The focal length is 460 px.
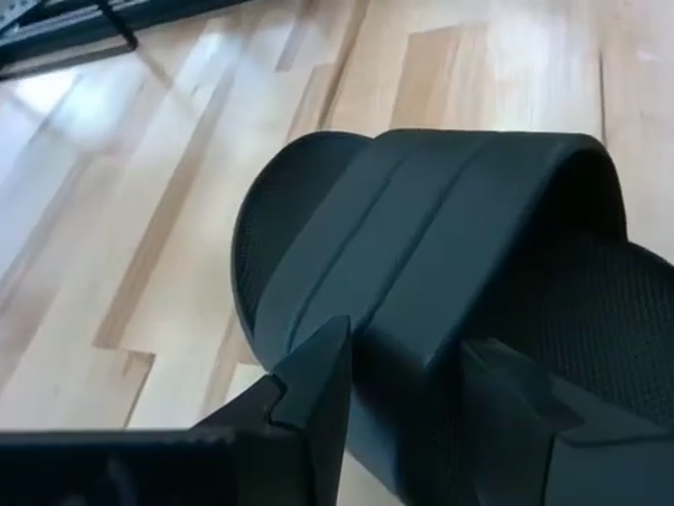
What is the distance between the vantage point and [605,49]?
0.633 feet

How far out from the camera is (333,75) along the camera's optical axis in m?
0.259

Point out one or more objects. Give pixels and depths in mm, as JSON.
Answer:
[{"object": "wide strap", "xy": [395, 353], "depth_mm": 99}]

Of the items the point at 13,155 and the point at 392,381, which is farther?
the point at 13,155

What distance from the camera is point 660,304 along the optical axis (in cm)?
10.7

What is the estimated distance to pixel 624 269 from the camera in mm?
115

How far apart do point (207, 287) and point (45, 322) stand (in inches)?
3.94

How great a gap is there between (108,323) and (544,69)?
0.236 metres

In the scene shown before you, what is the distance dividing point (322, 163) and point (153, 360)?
114 millimetres

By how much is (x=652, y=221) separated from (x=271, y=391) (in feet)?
0.473

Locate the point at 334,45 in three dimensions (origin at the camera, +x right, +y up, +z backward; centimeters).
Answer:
(-0.1, 12.4, -27.4)

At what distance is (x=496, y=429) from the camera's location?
0.239 feet

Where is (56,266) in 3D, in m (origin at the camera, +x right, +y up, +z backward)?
(-0.159, -0.008, -0.264)

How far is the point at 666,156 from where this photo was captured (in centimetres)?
15.8

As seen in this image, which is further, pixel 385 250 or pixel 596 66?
pixel 596 66

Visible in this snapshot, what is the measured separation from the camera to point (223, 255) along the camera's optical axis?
0.218 meters

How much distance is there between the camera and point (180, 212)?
0.810ft

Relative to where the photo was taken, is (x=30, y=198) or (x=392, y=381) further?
(x=30, y=198)
